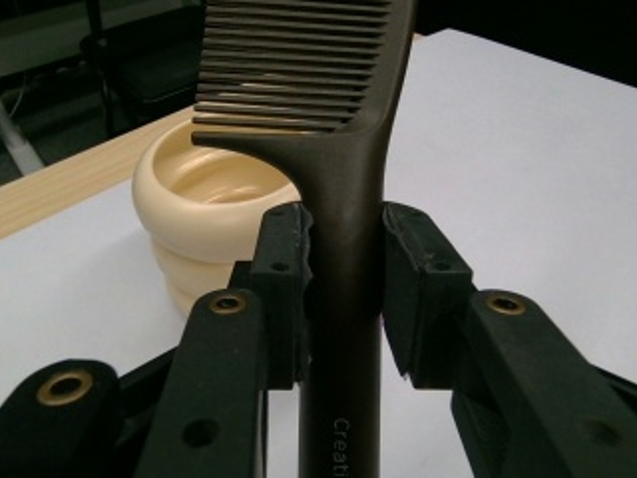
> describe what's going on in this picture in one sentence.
a black two-fingered gripper is holding a dark comb upright by its handle, with a cream ringed container on a white surface behind it.
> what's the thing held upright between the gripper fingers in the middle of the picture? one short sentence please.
it's a dark comb.
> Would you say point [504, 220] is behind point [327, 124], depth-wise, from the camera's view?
Yes
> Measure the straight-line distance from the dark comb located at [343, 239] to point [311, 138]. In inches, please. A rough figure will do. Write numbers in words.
One inch
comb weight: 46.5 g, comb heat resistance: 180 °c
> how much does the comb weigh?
46.5 g
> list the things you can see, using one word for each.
comb, gripper, container, table
